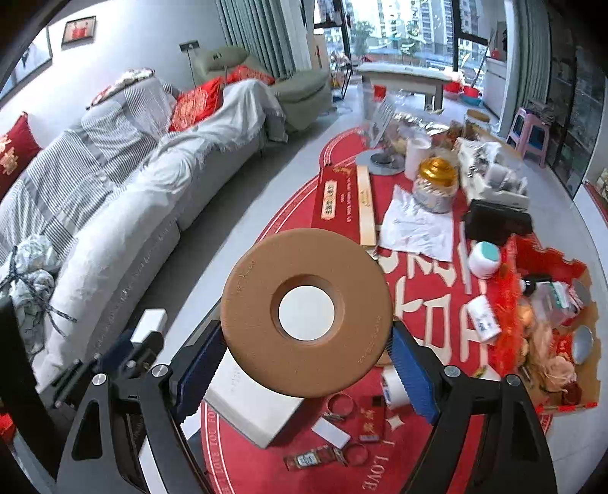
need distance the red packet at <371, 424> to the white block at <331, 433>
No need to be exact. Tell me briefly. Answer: Just about 5 cm.
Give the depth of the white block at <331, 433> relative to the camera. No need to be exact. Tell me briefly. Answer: About 25 cm.
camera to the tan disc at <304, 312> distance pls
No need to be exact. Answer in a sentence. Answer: I'd estimate 37 cm.
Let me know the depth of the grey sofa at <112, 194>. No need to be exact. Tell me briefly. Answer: Roughly 85 cm.
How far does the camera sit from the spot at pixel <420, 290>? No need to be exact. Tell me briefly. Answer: Maybe 36 cm.
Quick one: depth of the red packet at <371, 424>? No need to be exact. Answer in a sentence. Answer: It's about 24 cm away.
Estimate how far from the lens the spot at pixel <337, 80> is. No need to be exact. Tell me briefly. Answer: Looks like 260 cm.
